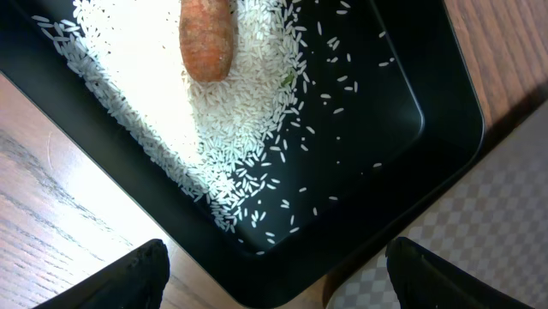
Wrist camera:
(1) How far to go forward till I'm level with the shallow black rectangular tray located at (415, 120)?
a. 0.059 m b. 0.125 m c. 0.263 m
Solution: b
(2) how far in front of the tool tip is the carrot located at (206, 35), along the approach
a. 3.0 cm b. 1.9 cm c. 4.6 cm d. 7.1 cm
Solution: d
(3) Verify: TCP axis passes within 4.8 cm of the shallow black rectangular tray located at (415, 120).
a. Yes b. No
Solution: b
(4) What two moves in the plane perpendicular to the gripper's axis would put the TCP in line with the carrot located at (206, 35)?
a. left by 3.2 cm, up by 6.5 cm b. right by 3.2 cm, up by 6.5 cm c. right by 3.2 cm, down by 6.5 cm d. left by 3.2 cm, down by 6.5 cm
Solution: a
